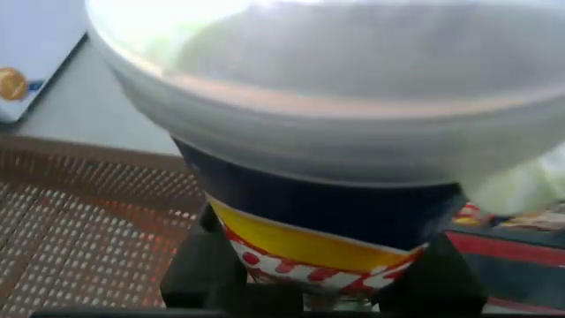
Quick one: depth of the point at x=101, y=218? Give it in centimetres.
33.3 centimetres
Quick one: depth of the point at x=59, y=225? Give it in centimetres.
33.1 centimetres
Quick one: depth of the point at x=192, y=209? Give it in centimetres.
32.3 centimetres
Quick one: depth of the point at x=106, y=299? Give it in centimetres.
29.2 centimetres
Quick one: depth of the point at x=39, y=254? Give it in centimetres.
31.6 centimetres
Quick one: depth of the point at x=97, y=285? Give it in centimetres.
29.9 centimetres
